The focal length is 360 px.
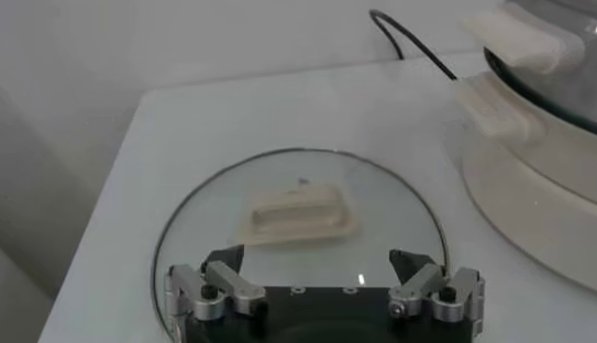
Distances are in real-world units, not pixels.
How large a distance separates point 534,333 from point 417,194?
0.161m

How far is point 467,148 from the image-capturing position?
40.3 cm

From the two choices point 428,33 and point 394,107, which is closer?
point 394,107

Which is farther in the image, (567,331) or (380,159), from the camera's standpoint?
(380,159)

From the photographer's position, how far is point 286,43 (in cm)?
58.3

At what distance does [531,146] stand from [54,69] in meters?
0.637

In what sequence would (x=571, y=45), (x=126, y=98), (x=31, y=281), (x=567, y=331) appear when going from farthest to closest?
(x=31, y=281) > (x=126, y=98) > (x=567, y=331) > (x=571, y=45)

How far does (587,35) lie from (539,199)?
0.433 ft

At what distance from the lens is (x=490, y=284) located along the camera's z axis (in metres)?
0.318

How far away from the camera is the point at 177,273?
0.173 meters

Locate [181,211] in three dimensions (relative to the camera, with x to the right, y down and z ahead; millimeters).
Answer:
(-128, 44, 396)

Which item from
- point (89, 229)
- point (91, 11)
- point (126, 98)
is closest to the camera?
point (89, 229)

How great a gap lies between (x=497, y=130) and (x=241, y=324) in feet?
0.785

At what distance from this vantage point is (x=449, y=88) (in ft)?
1.811

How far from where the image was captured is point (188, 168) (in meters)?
0.451

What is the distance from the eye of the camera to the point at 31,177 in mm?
666

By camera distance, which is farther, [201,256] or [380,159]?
[380,159]

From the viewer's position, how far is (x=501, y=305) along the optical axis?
0.999ft

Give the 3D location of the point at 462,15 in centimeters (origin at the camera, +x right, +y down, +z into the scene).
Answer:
(27.5, -26.1, 60.0)

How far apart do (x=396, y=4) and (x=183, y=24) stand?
0.334 m

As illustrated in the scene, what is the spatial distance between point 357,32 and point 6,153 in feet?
2.106

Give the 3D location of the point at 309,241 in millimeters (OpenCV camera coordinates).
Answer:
(11, 68, 355)

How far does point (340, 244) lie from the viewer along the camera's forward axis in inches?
13.82
